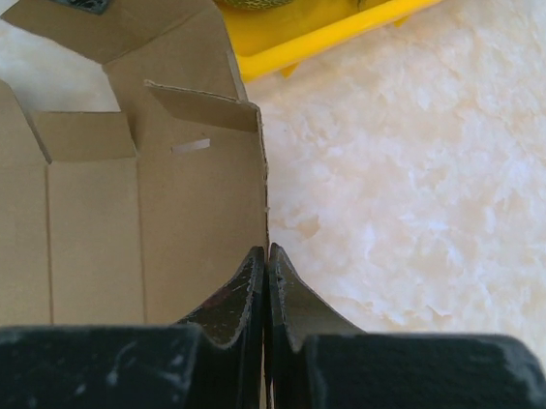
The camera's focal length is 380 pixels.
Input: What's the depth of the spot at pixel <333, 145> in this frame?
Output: Depth: 302 mm.
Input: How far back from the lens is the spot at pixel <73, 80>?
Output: Maybe 242 mm.
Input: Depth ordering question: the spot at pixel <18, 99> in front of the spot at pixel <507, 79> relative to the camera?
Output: Yes
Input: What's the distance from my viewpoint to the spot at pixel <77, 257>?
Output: Estimated at 221 mm.
